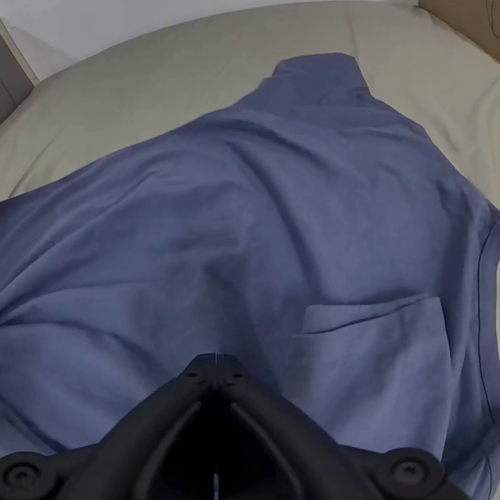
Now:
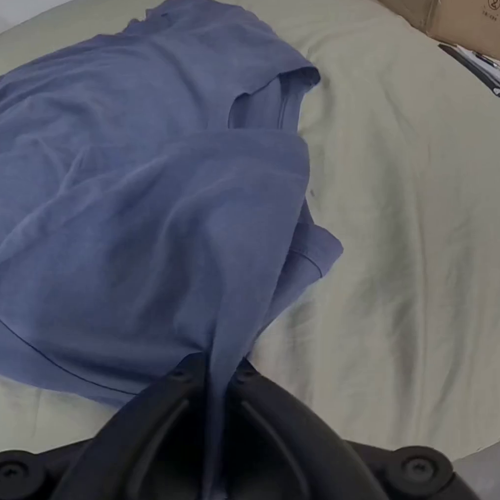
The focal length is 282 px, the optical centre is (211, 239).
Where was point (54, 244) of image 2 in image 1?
hidden
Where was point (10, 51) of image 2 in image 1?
[81, 100]
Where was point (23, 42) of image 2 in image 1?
[96, 89]
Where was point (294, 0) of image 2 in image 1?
[411, 55]
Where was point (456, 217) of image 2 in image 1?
out of view
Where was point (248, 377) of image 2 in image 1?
on the gripper
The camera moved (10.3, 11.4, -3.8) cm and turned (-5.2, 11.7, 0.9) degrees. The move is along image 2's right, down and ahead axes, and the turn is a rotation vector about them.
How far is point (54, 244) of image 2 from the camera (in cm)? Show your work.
Match in image 1: hidden, so can't triangulate
Depth by eye ≈ 17.5 cm
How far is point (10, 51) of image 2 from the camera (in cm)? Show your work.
Match in image 1: (81, 100)
Lens distortion: too large to triangulate
Depth by eye ≈ 47.6 cm
